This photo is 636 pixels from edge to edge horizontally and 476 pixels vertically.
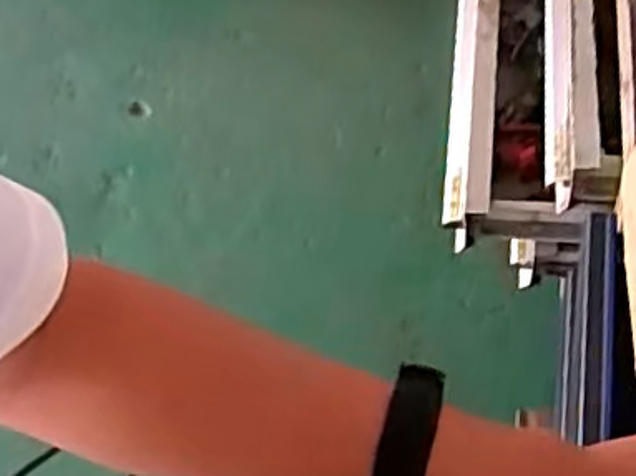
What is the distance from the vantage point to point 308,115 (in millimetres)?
2076

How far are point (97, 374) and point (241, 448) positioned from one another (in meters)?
0.065

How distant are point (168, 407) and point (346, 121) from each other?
1.692m

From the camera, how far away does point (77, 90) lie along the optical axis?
2118 millimetres

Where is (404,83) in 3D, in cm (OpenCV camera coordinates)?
(18.9, -33.1, 209.3)

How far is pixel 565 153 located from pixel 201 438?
1.967ft

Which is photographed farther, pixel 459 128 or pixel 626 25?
pixel 459 128

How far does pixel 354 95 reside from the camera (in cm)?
208.1

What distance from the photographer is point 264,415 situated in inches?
15.63

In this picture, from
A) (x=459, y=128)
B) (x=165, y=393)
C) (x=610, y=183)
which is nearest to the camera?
(x=165, y=393)

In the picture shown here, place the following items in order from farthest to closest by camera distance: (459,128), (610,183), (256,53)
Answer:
(256,53), (459,128), (610,183)

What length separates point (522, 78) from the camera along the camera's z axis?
1.083 meters

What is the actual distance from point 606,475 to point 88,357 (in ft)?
0.724

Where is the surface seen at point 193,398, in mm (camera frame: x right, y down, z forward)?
(-50, 66, 395)

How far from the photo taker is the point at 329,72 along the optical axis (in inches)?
83.46

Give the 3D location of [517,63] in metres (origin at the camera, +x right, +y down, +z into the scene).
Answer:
(0.230, -0.200, 1.101)

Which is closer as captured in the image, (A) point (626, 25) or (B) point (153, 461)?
(B) point (153, 461)

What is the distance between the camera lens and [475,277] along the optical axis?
1697 millimetres

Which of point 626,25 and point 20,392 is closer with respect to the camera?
point 20,392

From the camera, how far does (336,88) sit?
6.868 ft

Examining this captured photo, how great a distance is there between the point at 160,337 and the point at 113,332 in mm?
18

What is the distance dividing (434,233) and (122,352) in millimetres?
1359

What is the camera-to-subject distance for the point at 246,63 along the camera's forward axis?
82.97 inches
